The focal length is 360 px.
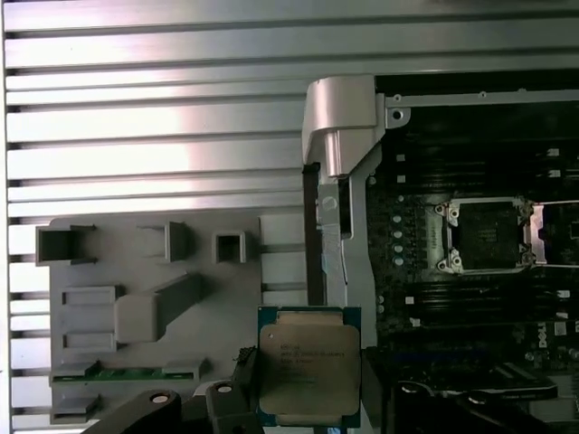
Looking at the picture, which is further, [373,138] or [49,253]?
[49,253]

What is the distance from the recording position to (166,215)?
1.221ft

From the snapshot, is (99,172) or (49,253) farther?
(99,172)

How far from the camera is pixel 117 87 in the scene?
0.380 m

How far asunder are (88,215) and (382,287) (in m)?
0.311

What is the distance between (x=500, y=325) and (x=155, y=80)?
0.433m

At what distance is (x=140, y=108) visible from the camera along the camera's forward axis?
37.9 cm

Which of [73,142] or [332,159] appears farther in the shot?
[73,142]

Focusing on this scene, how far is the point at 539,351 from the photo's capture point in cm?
35.0

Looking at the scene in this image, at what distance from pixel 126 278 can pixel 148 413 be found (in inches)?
11.91

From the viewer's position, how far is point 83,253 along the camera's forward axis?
369 mm

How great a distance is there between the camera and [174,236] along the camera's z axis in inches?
13.47

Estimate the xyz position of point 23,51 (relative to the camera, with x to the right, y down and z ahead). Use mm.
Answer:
(-283, -182, 381)

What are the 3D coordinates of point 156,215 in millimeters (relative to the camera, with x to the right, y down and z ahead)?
(-136, -5, 371)

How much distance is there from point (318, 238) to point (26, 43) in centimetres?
37.5

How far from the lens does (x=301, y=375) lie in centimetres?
15.1

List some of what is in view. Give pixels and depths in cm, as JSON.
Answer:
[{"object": "grey holder", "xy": [227, 308], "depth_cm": 36.7}, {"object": "green memory stick", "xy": [128, 372], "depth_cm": 35.3}, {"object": "socket", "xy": [484, 237], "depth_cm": 35.0}, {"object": "cpu", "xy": [308, 366], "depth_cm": 15.1}]

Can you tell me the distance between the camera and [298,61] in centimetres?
37.8
